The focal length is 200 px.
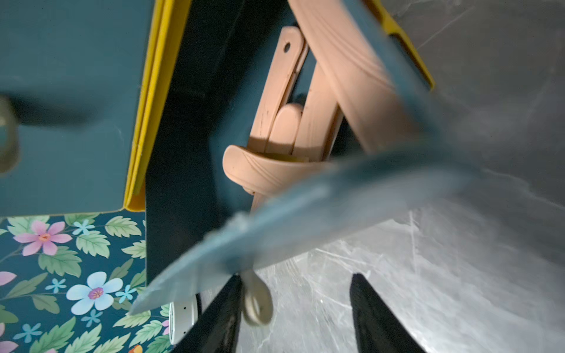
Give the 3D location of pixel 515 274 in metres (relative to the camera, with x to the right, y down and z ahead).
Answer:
(0.118, 0.050, 0.103)

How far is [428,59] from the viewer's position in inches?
5.60

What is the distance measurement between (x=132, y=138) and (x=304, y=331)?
0.22m

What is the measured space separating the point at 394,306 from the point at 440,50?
0.17 m

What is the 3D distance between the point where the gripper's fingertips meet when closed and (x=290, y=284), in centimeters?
14.6

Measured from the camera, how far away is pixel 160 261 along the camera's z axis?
148 mm

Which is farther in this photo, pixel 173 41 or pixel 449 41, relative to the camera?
pixel 449 41

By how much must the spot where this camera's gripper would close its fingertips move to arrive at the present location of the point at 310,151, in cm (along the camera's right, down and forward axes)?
(1.0, -6.0, 0.6)

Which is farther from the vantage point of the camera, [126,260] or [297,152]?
[126,260]

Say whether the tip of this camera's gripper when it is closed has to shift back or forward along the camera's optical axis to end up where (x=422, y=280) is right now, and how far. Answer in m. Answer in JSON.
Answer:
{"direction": "forward", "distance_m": 0.038}

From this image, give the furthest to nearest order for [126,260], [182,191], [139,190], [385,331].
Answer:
[126,260], [182,191], [139,190], [385,331]

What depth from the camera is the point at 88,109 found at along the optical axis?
0.08m

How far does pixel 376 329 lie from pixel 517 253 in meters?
0.10

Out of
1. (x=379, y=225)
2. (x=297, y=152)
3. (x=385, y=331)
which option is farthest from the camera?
(x=379, y=225)

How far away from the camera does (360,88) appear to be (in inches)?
2.43

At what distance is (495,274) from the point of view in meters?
0.11

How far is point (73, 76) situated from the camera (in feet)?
0.21

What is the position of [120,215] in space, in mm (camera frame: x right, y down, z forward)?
(-408, 97, 473)

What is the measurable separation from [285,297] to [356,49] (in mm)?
240

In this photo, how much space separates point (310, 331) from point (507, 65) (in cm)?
24.6

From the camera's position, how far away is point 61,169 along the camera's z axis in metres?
0.10

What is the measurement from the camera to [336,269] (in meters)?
0.18

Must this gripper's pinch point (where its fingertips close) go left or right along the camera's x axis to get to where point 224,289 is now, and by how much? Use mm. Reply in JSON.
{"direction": "left", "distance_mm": 28}

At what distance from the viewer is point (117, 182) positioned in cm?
11.8

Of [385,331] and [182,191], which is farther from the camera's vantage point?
[182,191]

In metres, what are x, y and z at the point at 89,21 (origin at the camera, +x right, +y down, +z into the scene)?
(-0.056, -0.039, 0.055)

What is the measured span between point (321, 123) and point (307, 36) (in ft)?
0.12
